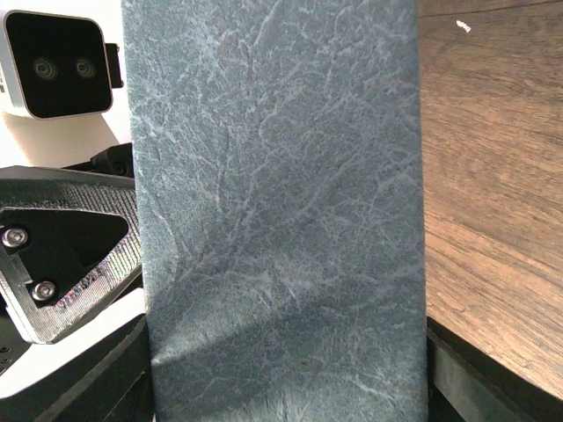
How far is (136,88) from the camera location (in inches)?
3.03

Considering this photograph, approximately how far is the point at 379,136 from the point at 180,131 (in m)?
0.044

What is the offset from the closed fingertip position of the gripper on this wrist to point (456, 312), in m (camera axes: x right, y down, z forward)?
(0.122, 0.037, 0.143)

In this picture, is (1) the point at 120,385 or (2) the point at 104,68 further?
(2) the point at 104,68

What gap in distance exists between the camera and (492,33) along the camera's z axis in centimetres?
21.9

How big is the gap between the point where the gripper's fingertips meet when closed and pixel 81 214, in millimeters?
89

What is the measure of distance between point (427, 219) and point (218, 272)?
222mm

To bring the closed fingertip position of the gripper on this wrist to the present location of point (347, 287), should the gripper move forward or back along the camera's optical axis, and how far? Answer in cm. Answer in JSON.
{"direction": "back", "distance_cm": 1.7}

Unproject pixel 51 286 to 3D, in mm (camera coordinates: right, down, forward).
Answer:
(-82, 27, 122)

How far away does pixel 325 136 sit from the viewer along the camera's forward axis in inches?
3.01

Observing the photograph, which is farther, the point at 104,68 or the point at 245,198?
the point at 104,68

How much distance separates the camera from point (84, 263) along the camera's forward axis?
131 millimetres

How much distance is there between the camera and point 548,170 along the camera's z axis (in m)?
0.190

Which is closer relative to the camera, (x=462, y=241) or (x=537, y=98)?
(x=537, y=98)

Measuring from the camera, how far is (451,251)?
0.242 m

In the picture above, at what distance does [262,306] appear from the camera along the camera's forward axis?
0.262ft

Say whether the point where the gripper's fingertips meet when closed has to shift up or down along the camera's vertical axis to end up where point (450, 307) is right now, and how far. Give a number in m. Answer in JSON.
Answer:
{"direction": "down", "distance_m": 0.034}

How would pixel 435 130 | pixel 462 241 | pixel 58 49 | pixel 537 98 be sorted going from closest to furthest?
pixel 58 49 < pixel 537 98 < pixel 462 241 < pixel 435 130

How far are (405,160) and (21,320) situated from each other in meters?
0.139

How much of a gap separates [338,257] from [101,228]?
0.098 metres

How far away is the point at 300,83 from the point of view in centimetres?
7.6

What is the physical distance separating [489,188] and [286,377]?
200 mm

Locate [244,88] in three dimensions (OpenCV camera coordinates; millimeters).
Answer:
(-8, -27, 77)

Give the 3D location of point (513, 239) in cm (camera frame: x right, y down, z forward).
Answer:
(14.2, 1.7, 20.6)

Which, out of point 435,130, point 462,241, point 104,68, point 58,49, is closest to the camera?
point 58,49

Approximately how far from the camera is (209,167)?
7.8cm

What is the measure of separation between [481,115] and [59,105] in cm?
24.4
